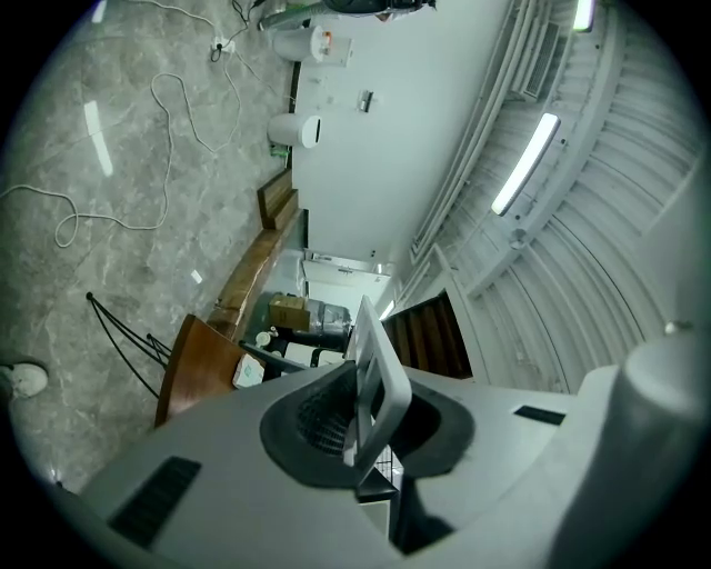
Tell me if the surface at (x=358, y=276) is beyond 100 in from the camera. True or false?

True

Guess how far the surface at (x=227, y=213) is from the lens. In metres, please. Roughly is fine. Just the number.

1.23

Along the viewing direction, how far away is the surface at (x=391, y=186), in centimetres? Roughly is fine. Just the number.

253

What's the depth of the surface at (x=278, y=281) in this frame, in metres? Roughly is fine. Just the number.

2.23

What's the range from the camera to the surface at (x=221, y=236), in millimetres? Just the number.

1218

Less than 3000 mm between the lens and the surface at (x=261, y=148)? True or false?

True

